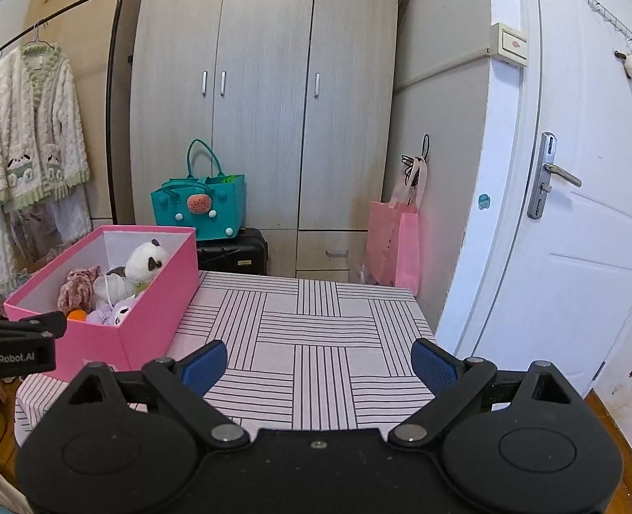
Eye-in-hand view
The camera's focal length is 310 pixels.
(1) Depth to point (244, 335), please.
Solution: 43.4 cm.
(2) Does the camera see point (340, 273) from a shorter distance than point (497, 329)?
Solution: No.
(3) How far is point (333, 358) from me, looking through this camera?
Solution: 40.6 cm.
